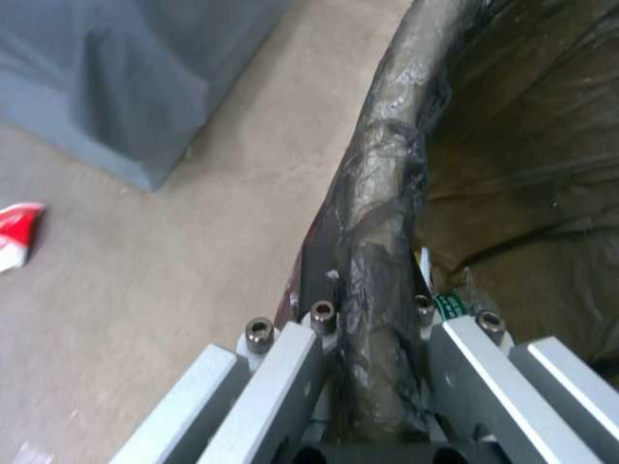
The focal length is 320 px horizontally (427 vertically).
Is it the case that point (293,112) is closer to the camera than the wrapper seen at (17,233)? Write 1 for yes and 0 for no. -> 0
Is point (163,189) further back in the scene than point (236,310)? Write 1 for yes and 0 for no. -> 1
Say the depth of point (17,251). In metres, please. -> around 0.518 metres
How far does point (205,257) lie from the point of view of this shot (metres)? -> around 0.556 metres
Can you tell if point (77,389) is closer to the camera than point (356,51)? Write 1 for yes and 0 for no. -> 1
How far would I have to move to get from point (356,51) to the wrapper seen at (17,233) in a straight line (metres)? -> around 0.763 metres
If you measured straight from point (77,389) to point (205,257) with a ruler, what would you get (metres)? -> around 0.229 metres
